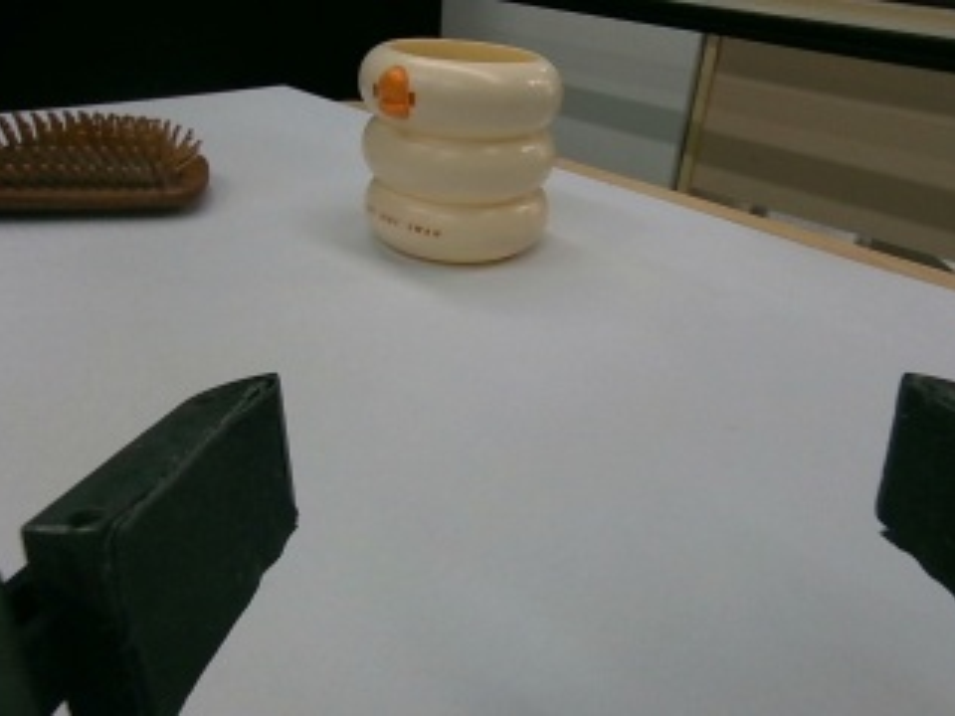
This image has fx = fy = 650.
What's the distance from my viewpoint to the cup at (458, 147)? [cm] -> 31.1 cm.
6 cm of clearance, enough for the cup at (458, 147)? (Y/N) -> N.
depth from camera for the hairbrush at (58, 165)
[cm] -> 35.5 cm.
